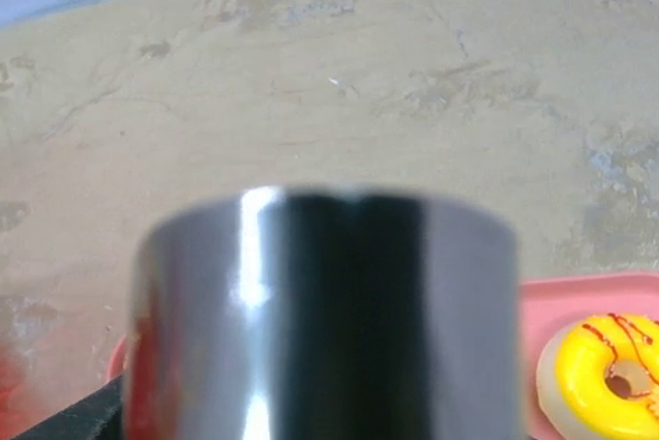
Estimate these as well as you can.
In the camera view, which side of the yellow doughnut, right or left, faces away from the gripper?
right
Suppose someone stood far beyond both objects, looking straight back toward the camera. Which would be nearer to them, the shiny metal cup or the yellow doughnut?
the yellow doughnut
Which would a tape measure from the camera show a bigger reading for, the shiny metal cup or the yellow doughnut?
the yellow doughnut
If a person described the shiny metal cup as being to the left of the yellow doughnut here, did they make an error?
no
